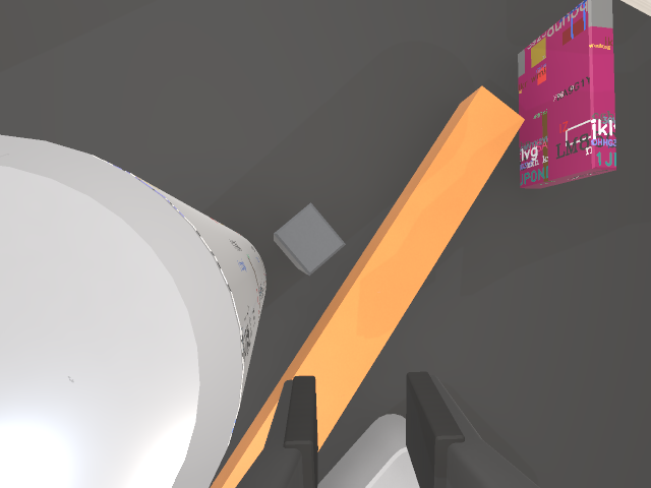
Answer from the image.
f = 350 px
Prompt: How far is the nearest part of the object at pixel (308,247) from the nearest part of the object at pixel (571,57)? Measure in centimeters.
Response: 11

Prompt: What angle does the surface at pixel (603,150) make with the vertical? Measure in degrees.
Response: 90

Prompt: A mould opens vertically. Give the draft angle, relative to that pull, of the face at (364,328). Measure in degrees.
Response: 90

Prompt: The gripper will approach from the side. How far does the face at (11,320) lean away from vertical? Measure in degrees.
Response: 90

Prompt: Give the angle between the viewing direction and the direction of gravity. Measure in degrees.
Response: 9

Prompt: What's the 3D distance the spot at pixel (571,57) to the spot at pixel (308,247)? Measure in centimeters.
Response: 15

